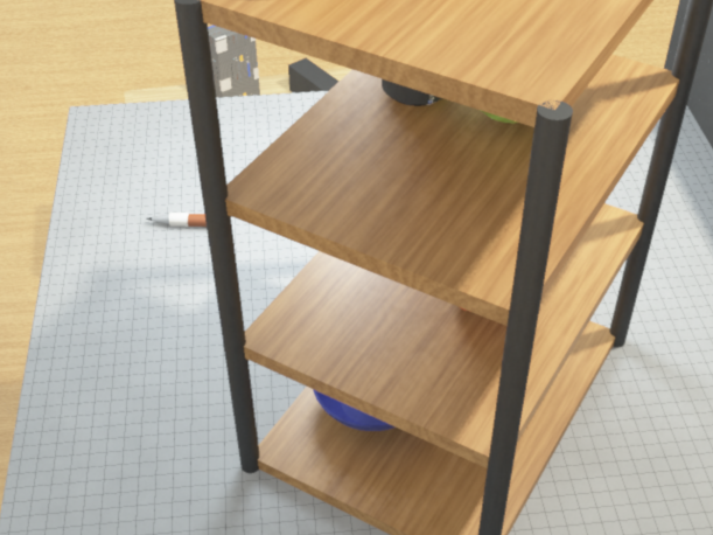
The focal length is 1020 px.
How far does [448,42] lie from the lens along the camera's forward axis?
2.253ft

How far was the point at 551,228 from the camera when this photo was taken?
2.244 ft

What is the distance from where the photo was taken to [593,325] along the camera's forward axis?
48.86 inches

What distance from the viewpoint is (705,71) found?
153.9 centimetres

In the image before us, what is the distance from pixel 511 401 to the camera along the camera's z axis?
80.1 cm

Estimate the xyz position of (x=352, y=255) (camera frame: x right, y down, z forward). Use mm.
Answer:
(-3, -10, 810)

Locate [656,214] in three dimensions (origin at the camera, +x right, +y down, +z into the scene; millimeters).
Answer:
(322, -57, 1096)

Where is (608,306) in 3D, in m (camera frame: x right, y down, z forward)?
(0.319, 0.050, 1.288)

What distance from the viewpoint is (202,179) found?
835 mm

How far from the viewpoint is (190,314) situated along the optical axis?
1.28 meters

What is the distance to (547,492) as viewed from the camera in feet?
3.56

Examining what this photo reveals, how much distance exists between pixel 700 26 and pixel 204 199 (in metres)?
0.48

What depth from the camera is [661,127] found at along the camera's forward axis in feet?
3.37
